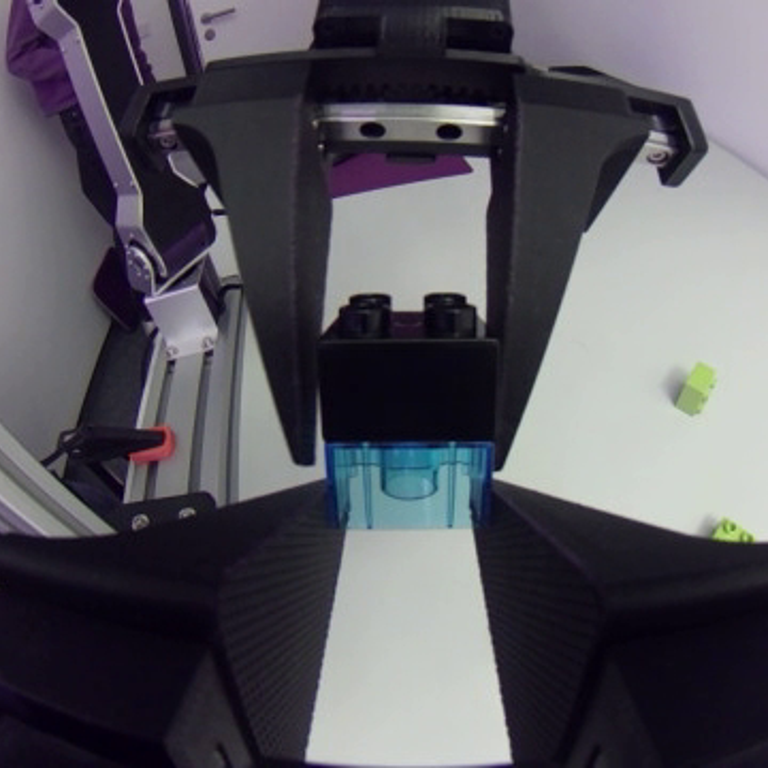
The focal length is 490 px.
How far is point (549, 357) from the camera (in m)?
0.421
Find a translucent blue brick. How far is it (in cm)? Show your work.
Pixel: (400, 483)
Opposite edges: (329, 485), (489, 485)
Apparent size = 489 - 329 = 160 px
Physical size ~ 3.3 cm
Distance = focal length * physical size / apparent size = 490 * 3.3 / 160 = 10.1 cm
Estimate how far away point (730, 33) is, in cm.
60.4
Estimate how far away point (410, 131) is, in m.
0.117
